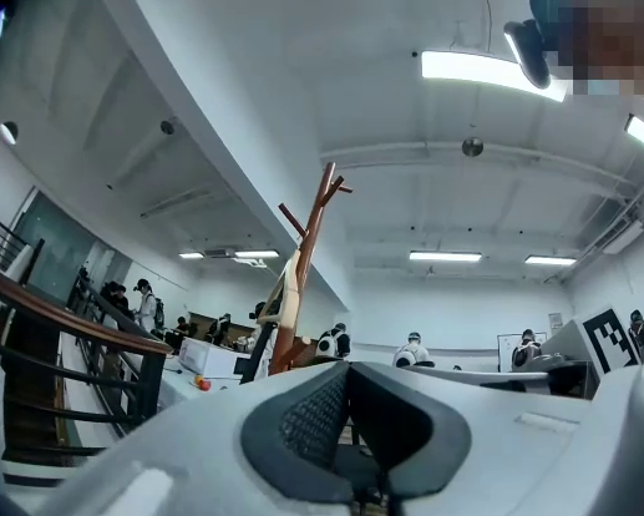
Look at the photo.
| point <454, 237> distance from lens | 2.925m. |
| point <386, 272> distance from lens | 4.091m. |
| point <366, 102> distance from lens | 1.733m. |
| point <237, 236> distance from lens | 4.457m. |
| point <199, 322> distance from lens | 5.236m. |
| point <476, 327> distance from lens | 3.074m. |
